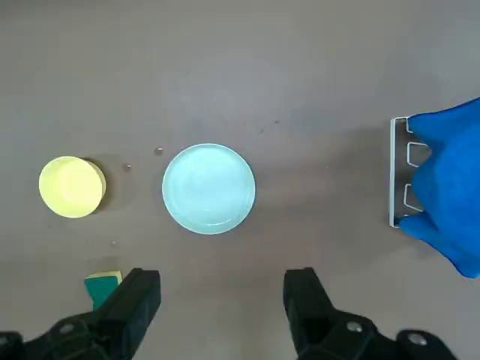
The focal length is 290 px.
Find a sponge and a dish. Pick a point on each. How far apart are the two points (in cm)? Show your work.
Sponge: at (102, 288), depth ≈ 60.1 cm
Dish: at (71, 187), depth ≈ 58.2 cm
Gap in the image plane ≈ 21.8 cm
Depth gap = 60.1 - 58.2 = 1.9 cm
Distance = √(gap in the image plane² + depth gap²) = √(21.8² + 1.9²) = 21.9 cm
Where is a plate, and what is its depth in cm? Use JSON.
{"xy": [208, 188], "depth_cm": 59.1}
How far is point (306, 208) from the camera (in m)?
0.604
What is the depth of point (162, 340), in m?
0.656
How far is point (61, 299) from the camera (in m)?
0.633
